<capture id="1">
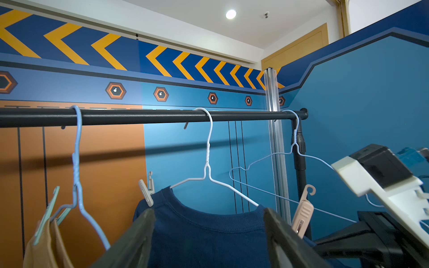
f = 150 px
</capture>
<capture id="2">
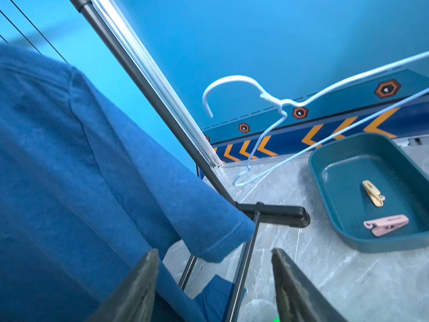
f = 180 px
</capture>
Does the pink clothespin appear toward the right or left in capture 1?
right

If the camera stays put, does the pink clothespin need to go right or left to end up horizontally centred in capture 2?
left

